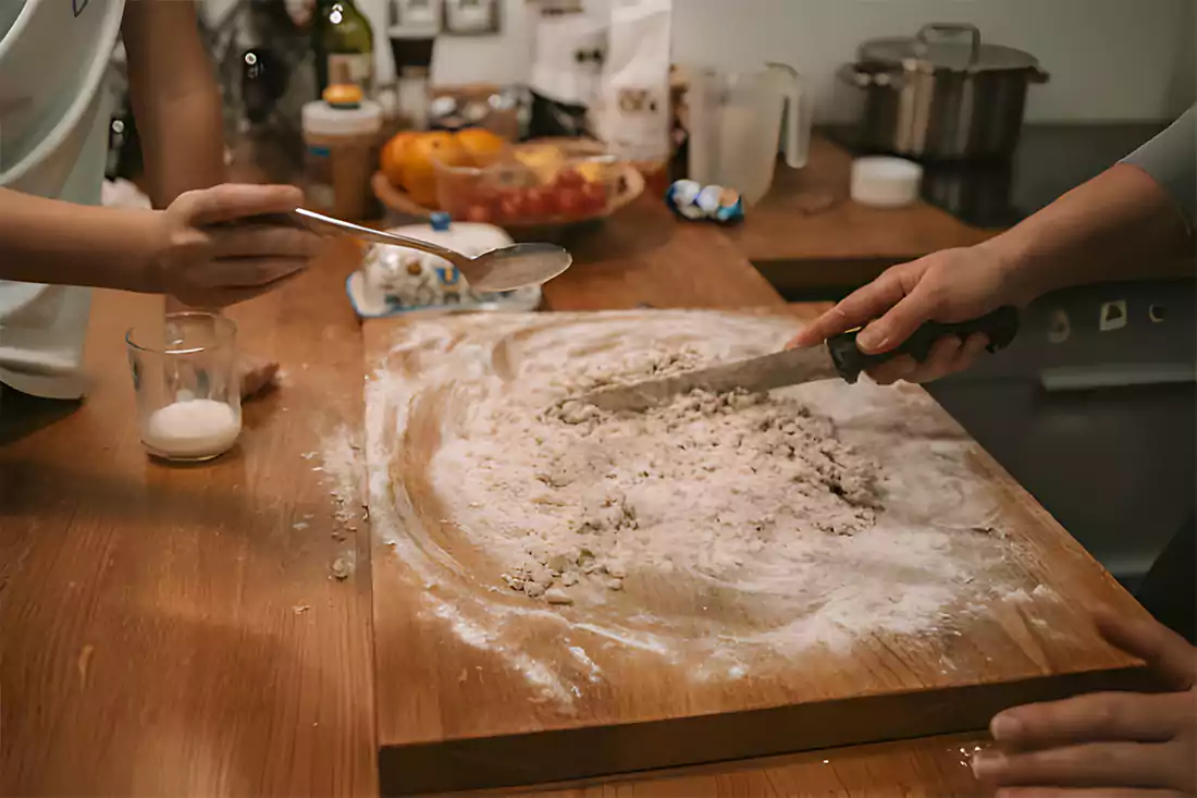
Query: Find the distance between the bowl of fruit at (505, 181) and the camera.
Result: approximately 1.99 m
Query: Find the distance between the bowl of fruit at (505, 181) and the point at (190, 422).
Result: approximately 0.62 m
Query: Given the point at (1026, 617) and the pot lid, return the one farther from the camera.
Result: the pot lid
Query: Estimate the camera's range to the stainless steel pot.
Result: approximately 2.19 m
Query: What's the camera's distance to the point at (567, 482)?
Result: approximately 1.47 m
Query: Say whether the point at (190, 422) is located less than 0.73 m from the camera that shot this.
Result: nope
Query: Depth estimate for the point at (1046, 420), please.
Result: approximately 2.08 m
